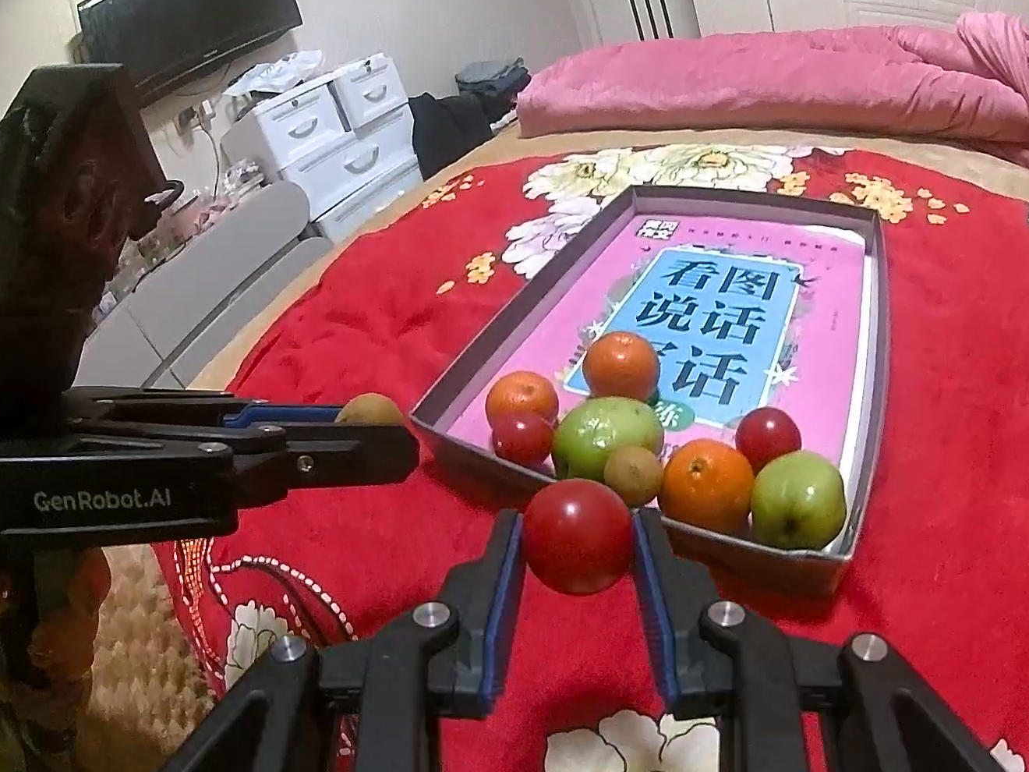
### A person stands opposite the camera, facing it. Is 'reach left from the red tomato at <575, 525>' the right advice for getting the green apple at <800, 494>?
Yes.

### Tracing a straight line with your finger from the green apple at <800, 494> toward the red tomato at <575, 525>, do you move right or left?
Left.

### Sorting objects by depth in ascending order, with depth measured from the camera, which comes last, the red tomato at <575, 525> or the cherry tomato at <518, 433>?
The cherry tomato.

